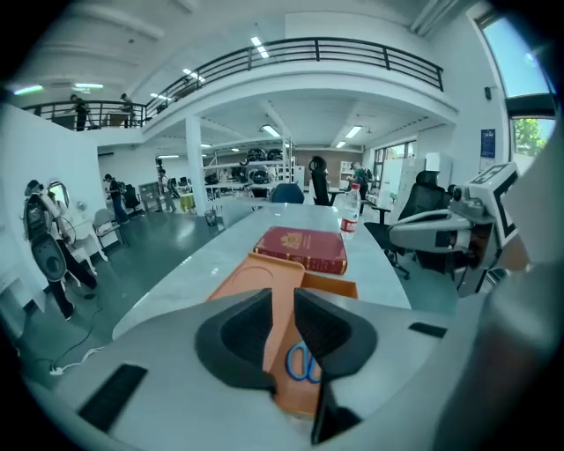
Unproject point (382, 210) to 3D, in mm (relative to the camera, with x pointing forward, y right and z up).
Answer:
(1321, 1167, 175)

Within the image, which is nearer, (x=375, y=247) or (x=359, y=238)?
(x=375, y=247)

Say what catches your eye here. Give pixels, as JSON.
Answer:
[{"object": "railed mezzanine", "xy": [309, 48]}]

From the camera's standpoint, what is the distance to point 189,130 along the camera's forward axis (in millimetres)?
2142

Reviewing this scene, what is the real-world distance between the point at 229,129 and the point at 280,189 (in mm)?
3658

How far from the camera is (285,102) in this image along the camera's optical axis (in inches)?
93.06

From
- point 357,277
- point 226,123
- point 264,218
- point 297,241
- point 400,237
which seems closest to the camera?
point 400,237

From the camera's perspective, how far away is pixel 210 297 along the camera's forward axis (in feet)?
0.656

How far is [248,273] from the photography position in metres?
0.268

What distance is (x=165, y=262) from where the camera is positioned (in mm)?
1427

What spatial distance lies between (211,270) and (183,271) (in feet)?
0.310

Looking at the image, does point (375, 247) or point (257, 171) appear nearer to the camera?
point (375, 247)

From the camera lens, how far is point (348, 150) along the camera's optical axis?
4.543m

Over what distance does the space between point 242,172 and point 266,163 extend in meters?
0.680

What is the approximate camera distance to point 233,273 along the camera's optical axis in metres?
0.261

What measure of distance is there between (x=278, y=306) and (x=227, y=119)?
432.6cm

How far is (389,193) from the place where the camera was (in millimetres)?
3693

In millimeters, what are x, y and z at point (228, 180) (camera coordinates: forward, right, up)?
(3038, -1300, 1104)
